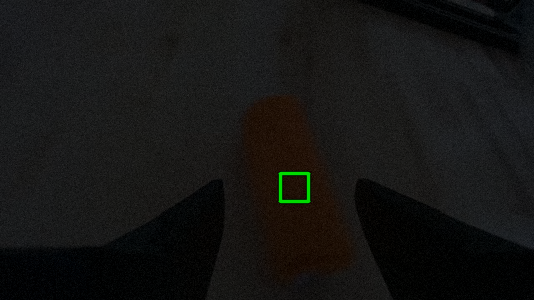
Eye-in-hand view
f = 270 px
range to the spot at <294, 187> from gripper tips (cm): 3.3
